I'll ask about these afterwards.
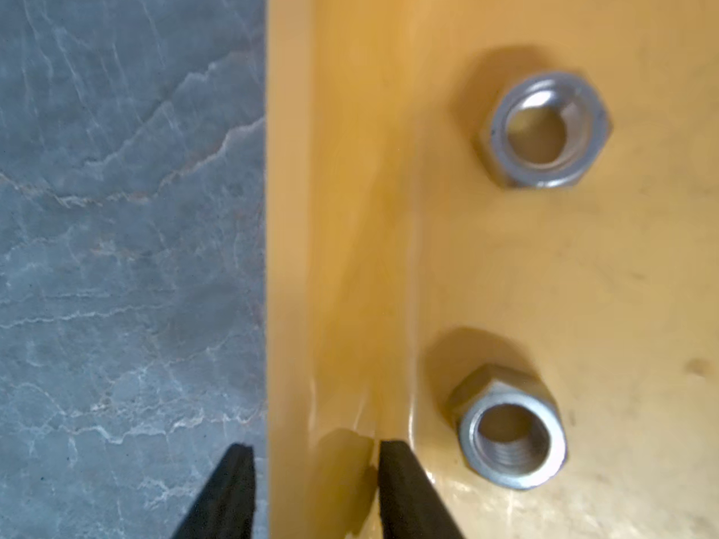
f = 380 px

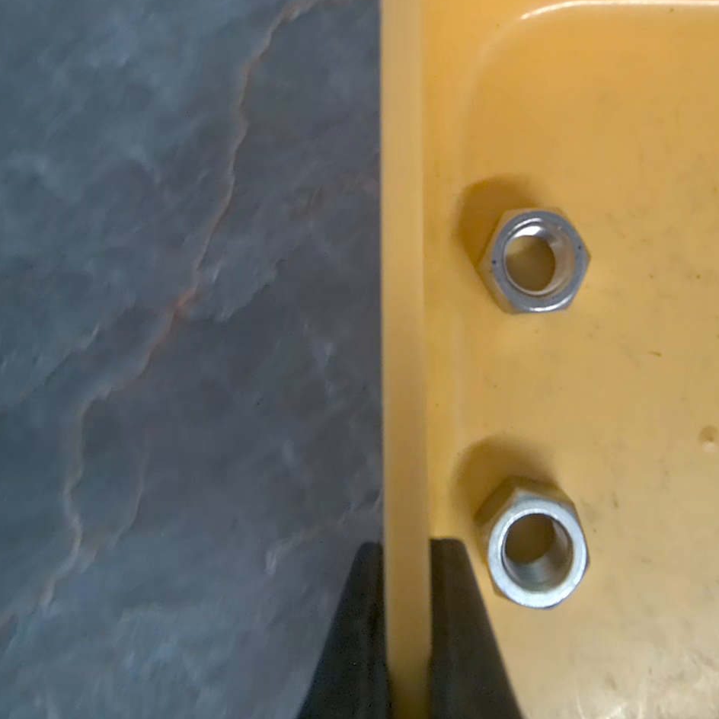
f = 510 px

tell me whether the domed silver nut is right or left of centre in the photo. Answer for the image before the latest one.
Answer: Right
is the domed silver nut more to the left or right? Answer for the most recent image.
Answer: Right
